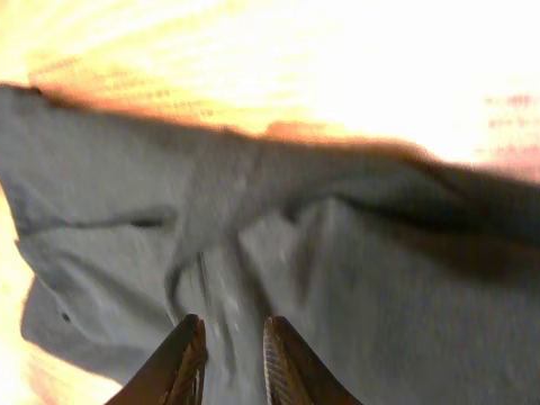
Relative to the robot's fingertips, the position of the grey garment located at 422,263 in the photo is higher.
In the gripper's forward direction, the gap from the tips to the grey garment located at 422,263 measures 4.0 cm.
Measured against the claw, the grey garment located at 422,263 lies right.
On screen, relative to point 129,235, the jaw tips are lower.
